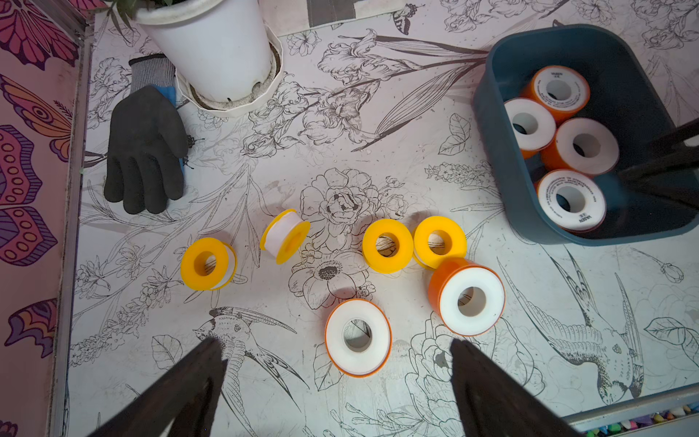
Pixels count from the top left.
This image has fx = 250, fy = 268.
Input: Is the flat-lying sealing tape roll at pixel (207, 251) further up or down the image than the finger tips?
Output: up
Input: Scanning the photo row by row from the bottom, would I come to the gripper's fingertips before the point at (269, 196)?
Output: yes
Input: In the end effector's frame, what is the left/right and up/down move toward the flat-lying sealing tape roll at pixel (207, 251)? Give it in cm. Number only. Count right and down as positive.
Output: [-15.6, 8.2]
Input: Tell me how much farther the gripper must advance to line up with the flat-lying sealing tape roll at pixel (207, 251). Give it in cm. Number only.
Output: 18.2
